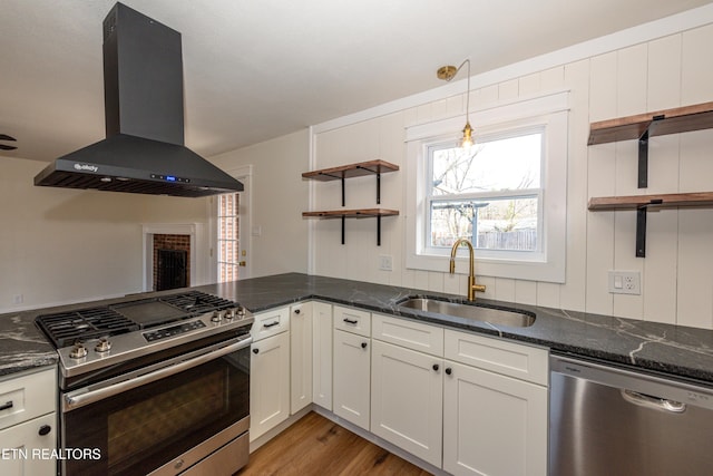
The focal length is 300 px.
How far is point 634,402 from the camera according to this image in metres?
1.10

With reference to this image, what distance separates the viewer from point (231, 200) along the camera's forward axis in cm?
394

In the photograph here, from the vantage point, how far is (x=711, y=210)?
1.38 metres

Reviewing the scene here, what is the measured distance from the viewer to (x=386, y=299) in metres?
1.96

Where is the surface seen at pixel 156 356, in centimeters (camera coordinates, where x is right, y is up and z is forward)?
(-82, -49, 123)

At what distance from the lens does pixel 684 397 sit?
1017 mm

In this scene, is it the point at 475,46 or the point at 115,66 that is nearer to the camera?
the point at 115,66

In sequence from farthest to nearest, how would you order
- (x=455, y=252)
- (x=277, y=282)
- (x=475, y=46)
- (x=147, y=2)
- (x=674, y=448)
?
1. (x=277, y=282)
2. (x=455, y=252)
3. (x=475, y=46)
4. (x=147, y=2)
5. (x=674, y=448)

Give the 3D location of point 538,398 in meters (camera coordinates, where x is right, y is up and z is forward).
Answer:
(0.78, -0.69, 1.29)

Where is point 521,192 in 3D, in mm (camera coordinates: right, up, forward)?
(1043, 288, 1892)

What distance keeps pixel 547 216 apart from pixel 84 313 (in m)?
2.52

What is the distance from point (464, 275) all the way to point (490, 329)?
671mm

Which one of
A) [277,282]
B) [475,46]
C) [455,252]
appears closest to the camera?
[475,46]

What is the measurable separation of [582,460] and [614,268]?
940 millimetres

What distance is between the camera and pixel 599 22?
1484mm

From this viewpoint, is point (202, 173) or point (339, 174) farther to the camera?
point (339, 174)

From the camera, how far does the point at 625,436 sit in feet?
3.65

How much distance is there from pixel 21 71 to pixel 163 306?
6.10 feet

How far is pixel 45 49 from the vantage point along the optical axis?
1.71 m

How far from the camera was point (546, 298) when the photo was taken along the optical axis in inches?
69.3

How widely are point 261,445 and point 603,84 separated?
2865mm

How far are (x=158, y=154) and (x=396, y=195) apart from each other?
1572 mm
